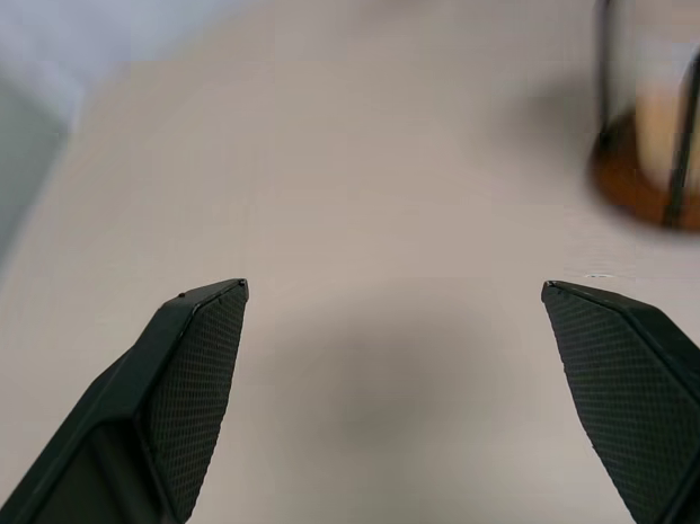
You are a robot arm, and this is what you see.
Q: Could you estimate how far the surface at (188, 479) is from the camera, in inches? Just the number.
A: 2.8
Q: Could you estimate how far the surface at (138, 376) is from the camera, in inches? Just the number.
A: 2.4
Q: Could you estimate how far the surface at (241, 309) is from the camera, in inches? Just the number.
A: 4.0
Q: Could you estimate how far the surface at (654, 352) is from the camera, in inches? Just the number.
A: 2.6
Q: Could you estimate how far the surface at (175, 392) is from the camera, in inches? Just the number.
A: 2.6
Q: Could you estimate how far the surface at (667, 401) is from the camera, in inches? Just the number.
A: 2.5
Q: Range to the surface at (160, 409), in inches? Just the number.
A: 2.4
